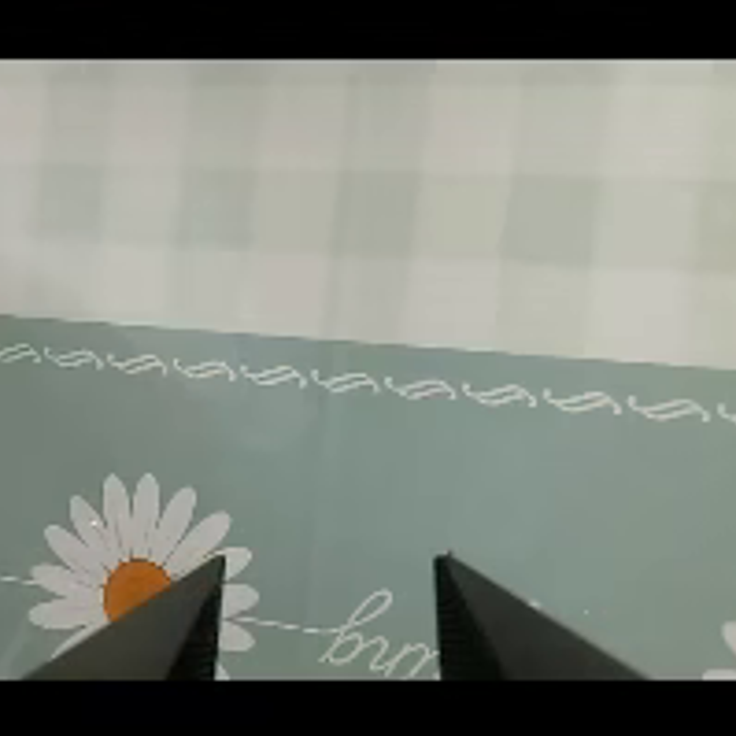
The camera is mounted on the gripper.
the spot at (327, 401) camera depth ... 15.3 inches.
camera depth of the spot at (419, 379) ... 15.0 inches.
the spot at (227, 619) range from camera ... 15.4 inches.
true distance the spot at (508, 242) to the spot at (667, 375) ... 3.4 inches.
camera depth of the spot at (667, 375) ... 14.1 inches.
the spot at (615, 275) → the spot at (61, 538) length ... 11.4 inches.
